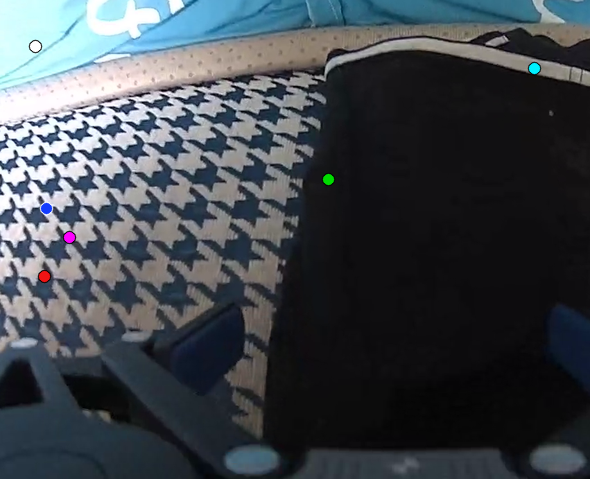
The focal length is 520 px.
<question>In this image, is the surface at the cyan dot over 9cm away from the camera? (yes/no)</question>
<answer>Yes</answer>
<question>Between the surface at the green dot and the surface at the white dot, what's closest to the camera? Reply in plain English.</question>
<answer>It looks like the surface at the green dot is nearer.</answer>
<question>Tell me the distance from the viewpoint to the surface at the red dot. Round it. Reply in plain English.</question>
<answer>Its depth is about 24cm.</answer>
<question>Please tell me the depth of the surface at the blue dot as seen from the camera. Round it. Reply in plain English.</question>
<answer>Its depth is about 26cm.</answer>
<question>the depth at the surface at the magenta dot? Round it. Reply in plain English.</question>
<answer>Looks like 25cm.</answer>
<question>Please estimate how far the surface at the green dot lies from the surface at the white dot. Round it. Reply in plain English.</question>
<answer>Around 27cm.</answer>
